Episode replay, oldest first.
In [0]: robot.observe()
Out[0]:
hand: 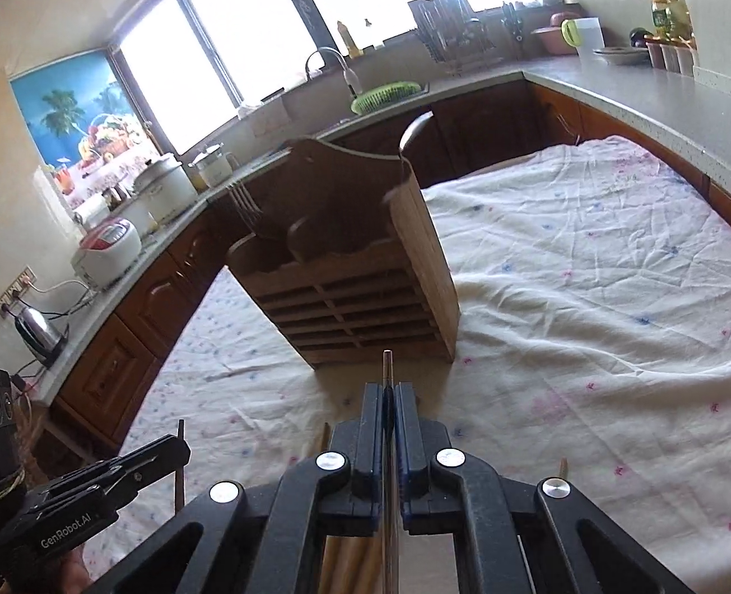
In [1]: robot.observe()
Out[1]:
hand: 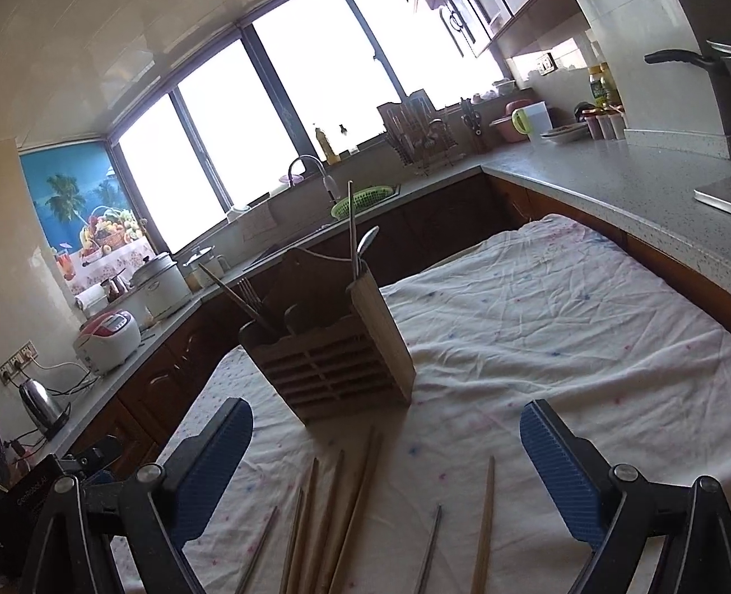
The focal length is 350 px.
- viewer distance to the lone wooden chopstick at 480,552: 160 mm
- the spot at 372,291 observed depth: 326 mm
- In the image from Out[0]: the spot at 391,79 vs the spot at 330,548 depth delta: 1172 mm
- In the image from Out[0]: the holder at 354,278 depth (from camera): 217 mm
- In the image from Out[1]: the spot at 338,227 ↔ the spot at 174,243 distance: 1505 mm
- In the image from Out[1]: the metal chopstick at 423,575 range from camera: 163 mm
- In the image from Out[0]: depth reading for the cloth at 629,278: 217 mm
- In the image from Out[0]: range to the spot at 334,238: 232 mm
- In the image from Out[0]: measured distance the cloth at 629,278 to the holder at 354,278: 217 mm
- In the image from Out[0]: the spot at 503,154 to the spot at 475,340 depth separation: 799 mm
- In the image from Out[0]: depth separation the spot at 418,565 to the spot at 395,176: 76 mm
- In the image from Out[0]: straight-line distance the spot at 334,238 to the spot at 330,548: 204 mm
